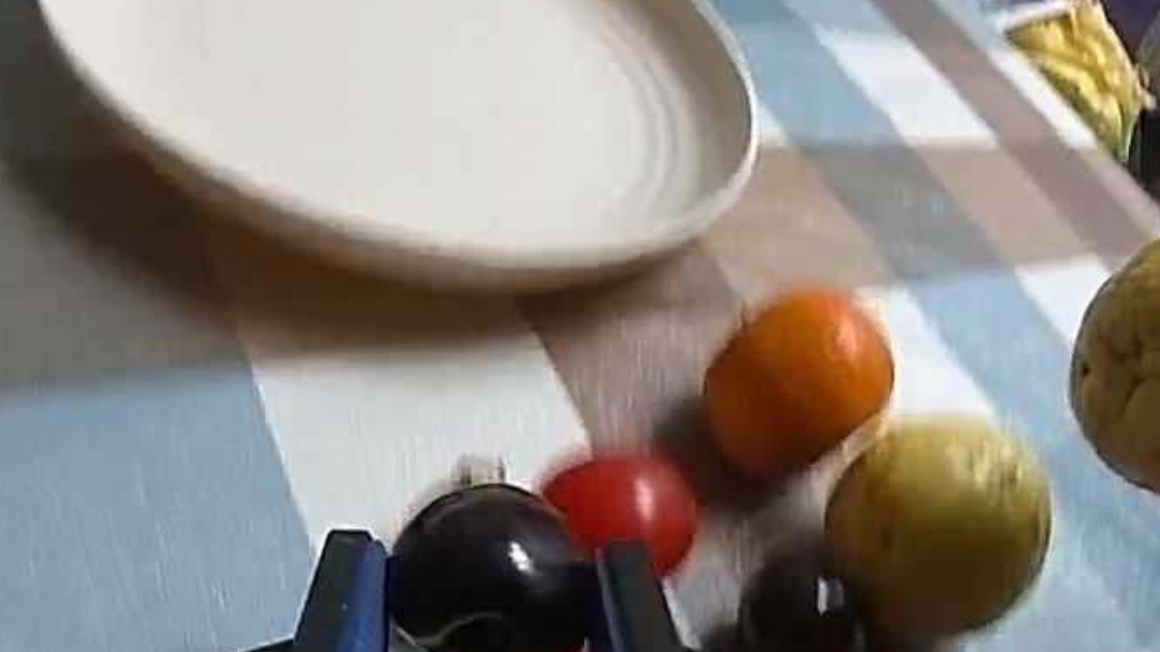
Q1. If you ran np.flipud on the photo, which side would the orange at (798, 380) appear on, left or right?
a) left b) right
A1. b)

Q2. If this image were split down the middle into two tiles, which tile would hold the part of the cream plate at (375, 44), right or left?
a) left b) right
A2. a)

